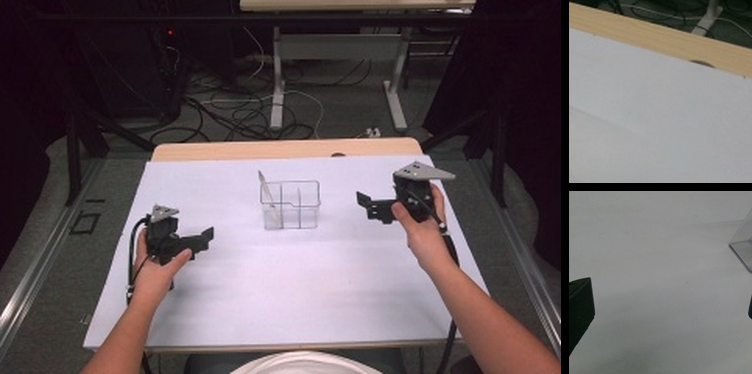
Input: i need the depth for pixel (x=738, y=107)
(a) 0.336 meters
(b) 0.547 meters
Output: a
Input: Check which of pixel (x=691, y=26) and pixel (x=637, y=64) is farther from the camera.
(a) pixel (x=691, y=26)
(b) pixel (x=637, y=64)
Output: a
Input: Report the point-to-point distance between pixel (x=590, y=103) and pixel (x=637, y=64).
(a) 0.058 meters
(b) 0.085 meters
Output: b
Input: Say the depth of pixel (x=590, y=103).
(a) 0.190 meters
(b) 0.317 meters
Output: b
